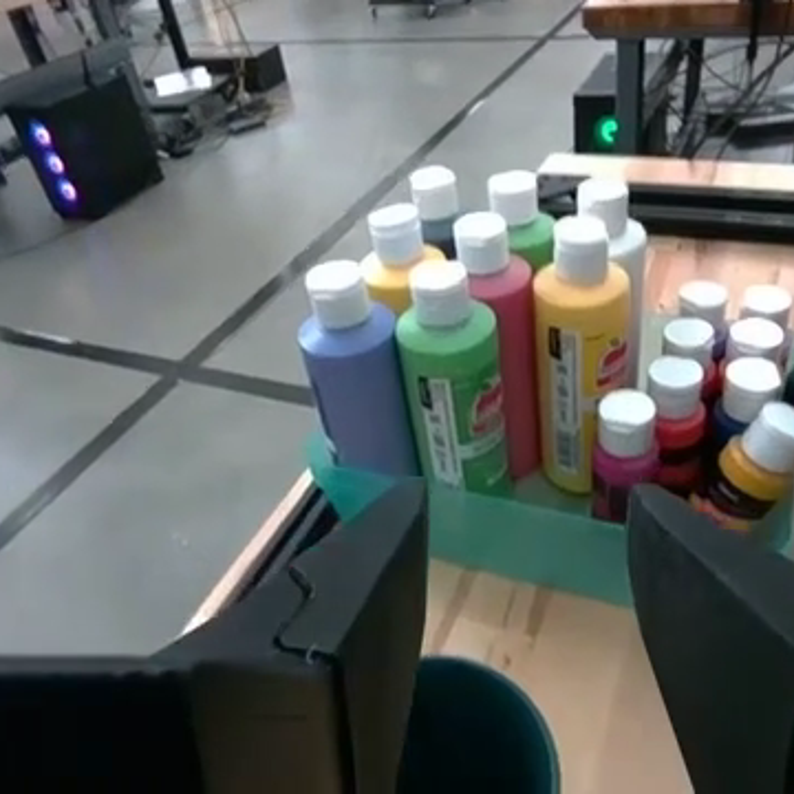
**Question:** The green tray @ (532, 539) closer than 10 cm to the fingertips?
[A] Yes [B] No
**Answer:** B

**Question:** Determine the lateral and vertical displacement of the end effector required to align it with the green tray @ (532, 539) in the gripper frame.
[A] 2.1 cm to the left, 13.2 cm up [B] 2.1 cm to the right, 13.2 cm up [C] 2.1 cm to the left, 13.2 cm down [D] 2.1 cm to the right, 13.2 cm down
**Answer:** D

